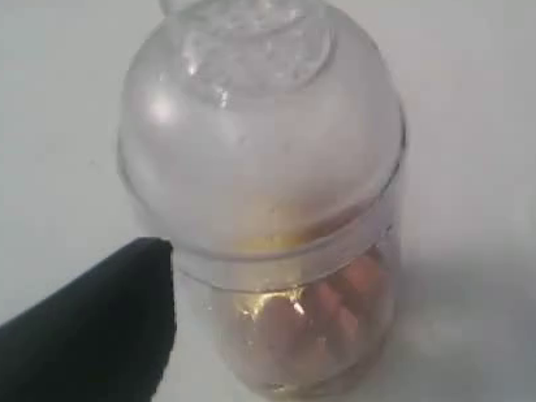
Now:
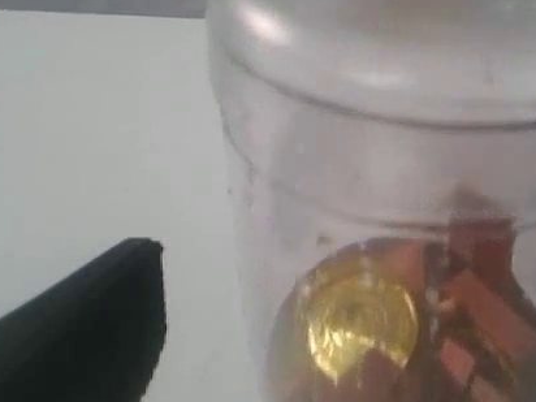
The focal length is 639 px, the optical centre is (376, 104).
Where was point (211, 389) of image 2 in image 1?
[185, 312]
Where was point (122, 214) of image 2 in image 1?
[97, 182]
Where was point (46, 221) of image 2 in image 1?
[38, 196]
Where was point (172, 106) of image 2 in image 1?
[119, 72]
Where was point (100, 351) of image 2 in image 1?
on the gripper
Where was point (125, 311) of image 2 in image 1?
on the gripper
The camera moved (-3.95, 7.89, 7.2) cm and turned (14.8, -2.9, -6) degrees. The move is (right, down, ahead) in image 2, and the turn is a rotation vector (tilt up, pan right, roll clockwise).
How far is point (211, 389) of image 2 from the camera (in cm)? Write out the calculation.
Same point in image 1: (185, 312)
Lens distortion: small
Corrected for the turn = (185, 312) rotated by (-14.8, 2.9, 6) degrees = (166, 487)
Disparity in y = 487 - 389 = 98 px
Pixels from centre = 487 - 104 = 383 px
Depth = (focal length × move down - pixels from centre × move ahead) / disparity = (639 × 7.89 - 383 × 7.2) / 98 = (5041.71 - 2757.6) / 98 = 2284.11 / 98 = 23.3 cm
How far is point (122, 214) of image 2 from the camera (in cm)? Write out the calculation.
Same point in image 1: (97, 182)
Lens distortion: small
Corrected for the turn = (97, 182) rotated by (-14.8, 2.9, 6) degrees = (103, 325)
Disparity in y = 325 - 214 = 111 px
Pixels from centre = 325 - 104 = 221 px
Depth = (focal length × move down - pixels from centre × move ahead) / disparity = (639 × 7.89 - 221 × 7.2) / 111 = (5041.71 - 1591.2) / 111 = 3450.51 / 111 = 31.1 cm
